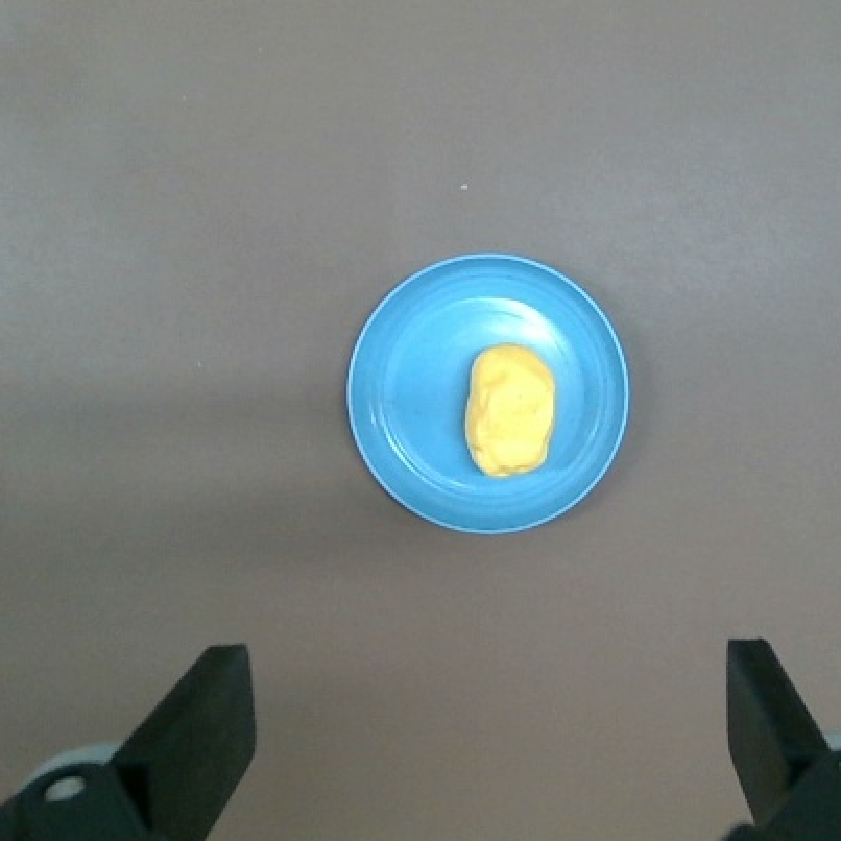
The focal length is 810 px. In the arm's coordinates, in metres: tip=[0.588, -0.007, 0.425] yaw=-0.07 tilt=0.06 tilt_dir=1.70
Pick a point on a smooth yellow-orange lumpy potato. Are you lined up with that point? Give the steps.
Smooth yellow-orange lumpy potato: pixel (512, 389)
Where the gripper would land: (529, 418)
Error right in the image ≈ -0.011 m
Error up in the image ≈ 0.019 m
Image right, in the arm's axes = (cos(yaw), sin(yaw)) = (cos(-0.07), sin(-0.07)) = (0.998, -0.070)
Image up, in the arm's axes = (-sin(yaw), cos(yaw)) = (0.070, 0.998)
Move = error right · image right + error up · image up = -0.011 · (0.998, -0.070) + 0.019 · (0.070, 0.998) = (-0.010, 0.020) m
Goal = tip + move = (0.588, -0.007) + (-0.010, 0.020) = (0.578, 0.013) m
Distance to move = √((-0.010)² + 0.020²) = 0.022 m
Lined up (within 0.02 m)? 0.022 ≥ 0.02, so no
